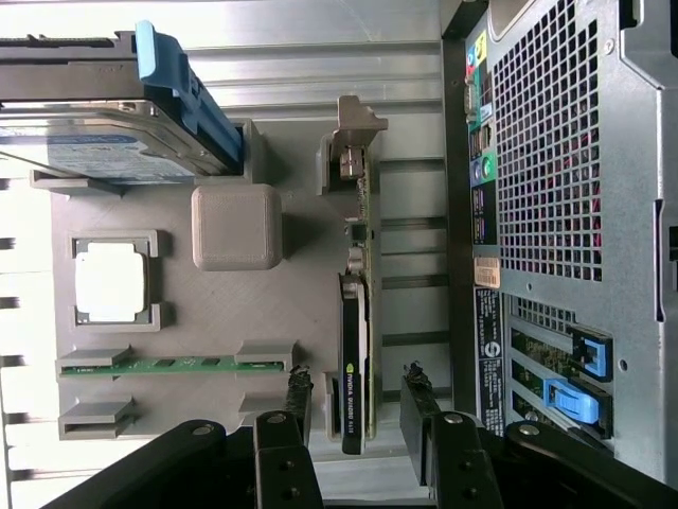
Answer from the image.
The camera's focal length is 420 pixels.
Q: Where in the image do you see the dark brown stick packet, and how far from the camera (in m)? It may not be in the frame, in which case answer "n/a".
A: n/a
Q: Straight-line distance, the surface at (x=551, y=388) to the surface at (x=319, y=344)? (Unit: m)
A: around 0.153 meters
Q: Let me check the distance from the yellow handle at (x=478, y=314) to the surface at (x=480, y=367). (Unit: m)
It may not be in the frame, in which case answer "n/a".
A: n/a
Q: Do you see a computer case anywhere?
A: yes
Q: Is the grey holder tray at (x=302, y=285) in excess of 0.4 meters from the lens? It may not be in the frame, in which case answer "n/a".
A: no
